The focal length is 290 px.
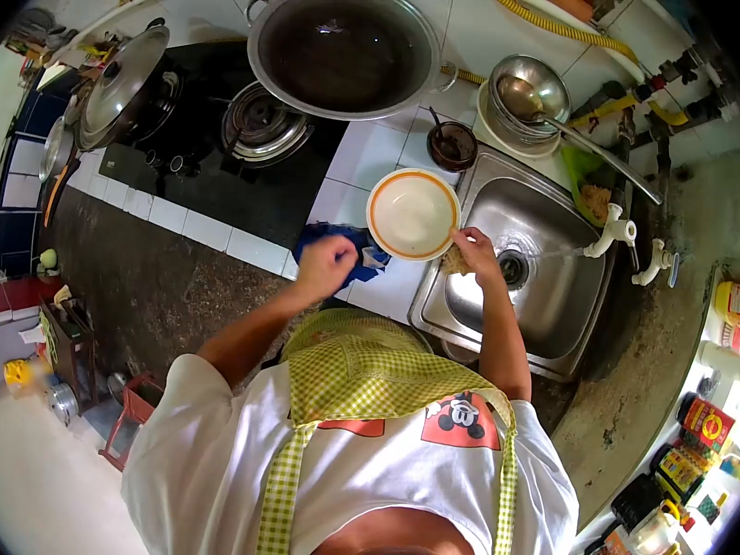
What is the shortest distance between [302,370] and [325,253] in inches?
8.63

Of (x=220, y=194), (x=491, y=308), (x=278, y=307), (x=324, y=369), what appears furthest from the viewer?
(x=220, y=194)

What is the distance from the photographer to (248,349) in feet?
1.151

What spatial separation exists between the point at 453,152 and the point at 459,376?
0.454 meters

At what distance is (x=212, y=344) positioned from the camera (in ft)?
1.093

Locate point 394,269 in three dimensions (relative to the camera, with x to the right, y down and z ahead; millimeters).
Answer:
(51, -16, 584)

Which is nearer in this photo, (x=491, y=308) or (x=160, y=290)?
(x=491, y=308)

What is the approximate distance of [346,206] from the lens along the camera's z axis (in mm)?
579

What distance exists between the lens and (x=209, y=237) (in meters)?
1.412

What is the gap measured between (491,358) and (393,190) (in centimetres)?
36.3

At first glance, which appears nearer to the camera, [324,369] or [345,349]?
[324,369]

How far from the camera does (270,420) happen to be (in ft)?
0.594

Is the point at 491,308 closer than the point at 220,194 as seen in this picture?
Yes

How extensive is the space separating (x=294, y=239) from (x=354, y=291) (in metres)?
0.173

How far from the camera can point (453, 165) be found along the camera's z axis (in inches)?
19.50

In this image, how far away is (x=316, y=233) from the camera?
0.578m

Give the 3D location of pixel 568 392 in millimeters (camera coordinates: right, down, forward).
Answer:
(523, 292, 565)

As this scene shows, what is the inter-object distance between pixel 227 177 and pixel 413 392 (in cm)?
50.0

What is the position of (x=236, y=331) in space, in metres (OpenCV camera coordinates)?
(-0.178, 0.071, 0.347)

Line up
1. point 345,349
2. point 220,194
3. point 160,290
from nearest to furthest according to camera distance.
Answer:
point 345,349
point 220,194
point 160,290

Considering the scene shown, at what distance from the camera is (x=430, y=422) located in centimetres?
21.9

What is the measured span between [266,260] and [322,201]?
0.181m

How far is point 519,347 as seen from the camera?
1.296ft
